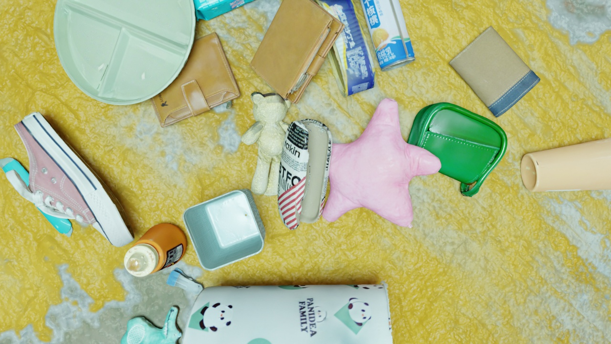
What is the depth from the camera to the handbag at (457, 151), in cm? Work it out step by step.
Edge pixels: (417, 114), (494, 168)
True size across the line of sight: about 14.1 cm
Size in pixels = sqrt((494 - 417)^2 + (168 - 114)^2) = 94 px
Focal length: about 440 px
Depth = focal length * true size / size in pixels = 440 * 14.1 / 94 = 66.0 cm
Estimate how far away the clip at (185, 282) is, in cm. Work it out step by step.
Edge pixels: (170, 273), (199, 293)
True size across the line of sight: about 5.5 cm
Size in pixels = sqrt((199 - 170)^2 + (293 - 273)^2) = 35 px
Depth = focal length * true size / size in pixels = 440 * 5.5 / 35 = 69.1 cm
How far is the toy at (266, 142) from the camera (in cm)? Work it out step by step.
Edge pixels: (272, 93), (254, 194)
True size across the line of sight: about 15.4 cm
Size in pixels = sqrt((272 - 254)^2 + (194 - 93)^2) = 103 px
Depth = focal length * true size / size in pixels = 440 * 15.4 / 103 = 65.8 cm
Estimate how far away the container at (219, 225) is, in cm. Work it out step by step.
Edge pixels: (192, 242), (260, 216)
True size across the line of sight: about 10.5 cm
Size in pixels = sqrt((260 - 192)^2 + (242 - 216)^2) = 73 px
Depth = focal length * true size / size in pixels = 440 * 10.5 / 73 = 63.3 cm
